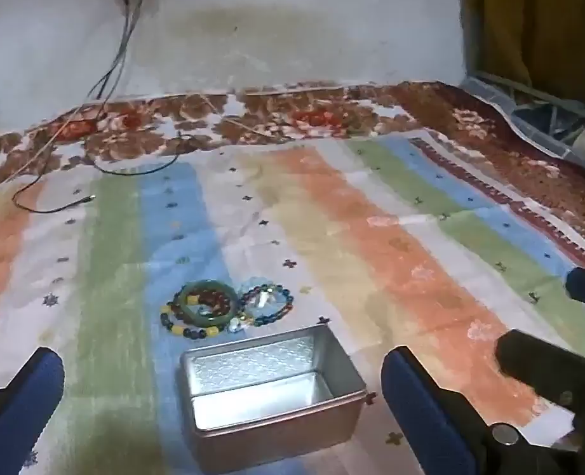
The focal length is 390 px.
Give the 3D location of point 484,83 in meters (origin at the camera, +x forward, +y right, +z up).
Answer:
(1.256, 0.738, 0.563)

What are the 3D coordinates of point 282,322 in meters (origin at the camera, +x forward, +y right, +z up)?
(0.446, -0.010, -0.098)

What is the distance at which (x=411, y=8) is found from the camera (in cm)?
118.0

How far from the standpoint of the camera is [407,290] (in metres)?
0.501

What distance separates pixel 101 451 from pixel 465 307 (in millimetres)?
446

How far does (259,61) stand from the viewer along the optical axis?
1116mm

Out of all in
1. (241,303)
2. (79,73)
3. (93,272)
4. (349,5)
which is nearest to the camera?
(241,303)

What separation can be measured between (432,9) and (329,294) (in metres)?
1.255

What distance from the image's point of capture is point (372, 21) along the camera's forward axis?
3.823 feet

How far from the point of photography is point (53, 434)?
280 millimetres

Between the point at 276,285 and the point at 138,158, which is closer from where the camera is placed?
the point at 276,285

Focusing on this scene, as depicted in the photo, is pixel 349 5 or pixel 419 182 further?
pixel 349 5

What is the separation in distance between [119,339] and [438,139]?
39.91 inches

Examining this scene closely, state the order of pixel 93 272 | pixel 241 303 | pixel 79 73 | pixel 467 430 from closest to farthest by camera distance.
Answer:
pixel 467 430 < pixel 241 303 < pixel 93 272 < pixel 79 73

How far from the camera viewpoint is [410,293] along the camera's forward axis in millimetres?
496

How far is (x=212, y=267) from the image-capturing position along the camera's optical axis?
542mm

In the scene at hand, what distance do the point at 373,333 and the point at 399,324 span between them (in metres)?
0.038

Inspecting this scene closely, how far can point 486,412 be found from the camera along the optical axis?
0.319 metres

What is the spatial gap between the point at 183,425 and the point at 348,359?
160mm

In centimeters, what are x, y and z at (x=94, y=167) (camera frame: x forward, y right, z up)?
(93.4, -52.2, 19.0)

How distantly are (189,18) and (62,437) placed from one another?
1.093m

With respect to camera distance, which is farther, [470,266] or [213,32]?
[213,32]

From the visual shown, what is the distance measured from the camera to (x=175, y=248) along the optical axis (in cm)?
58.7
